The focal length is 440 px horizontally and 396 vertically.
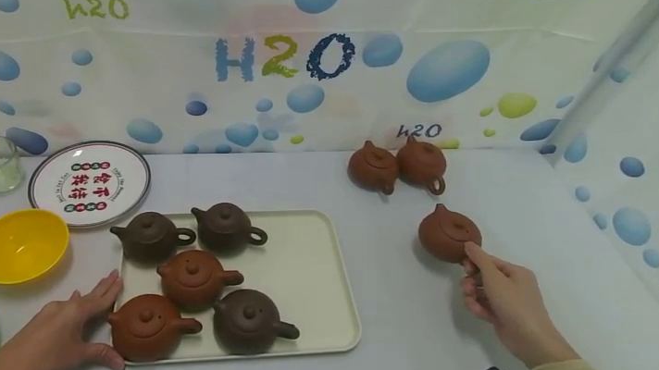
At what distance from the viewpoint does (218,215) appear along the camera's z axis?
58.1 cm

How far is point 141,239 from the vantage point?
55.1 cm

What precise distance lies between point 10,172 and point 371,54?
0.560m

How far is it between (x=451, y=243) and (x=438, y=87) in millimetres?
263

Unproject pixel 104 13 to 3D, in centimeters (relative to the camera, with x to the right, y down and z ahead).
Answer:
(-27.5, -23.4, 48.5)

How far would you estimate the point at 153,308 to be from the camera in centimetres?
50.1

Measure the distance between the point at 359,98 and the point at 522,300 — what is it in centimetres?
35.6

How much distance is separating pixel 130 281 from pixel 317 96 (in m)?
0.395

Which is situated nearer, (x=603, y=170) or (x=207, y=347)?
(x=207, y=347)

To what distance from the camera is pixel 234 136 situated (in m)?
0.722

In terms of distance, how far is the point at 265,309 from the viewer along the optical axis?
1.771 ft

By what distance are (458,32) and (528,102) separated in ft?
0.643

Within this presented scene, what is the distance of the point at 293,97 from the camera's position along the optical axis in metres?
0.671

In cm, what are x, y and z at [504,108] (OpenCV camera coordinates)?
(28.1, -14.2, 77.9)

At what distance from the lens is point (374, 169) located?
0.723 meters

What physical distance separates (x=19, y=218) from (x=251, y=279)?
31.9 centimetres

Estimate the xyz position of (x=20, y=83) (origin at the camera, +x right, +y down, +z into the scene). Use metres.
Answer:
(-0.421, -0.150, 0.530)

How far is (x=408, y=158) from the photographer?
2.473ft

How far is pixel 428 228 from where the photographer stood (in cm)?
67.0
